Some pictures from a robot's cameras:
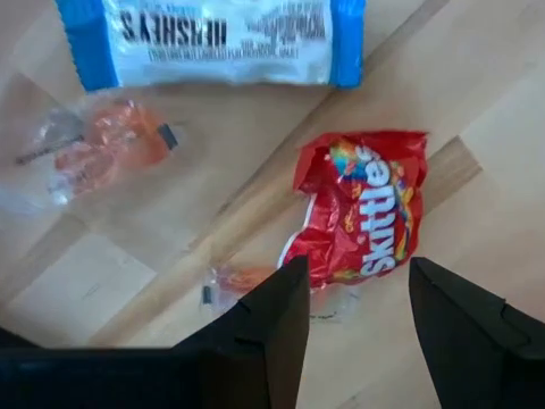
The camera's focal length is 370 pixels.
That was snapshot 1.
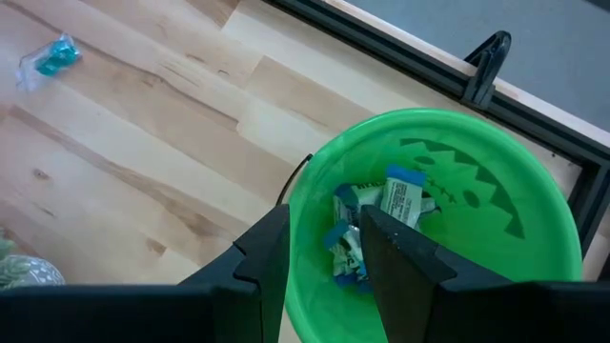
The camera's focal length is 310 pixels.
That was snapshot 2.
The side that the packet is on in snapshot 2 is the right.
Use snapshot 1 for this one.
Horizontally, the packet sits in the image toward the left.
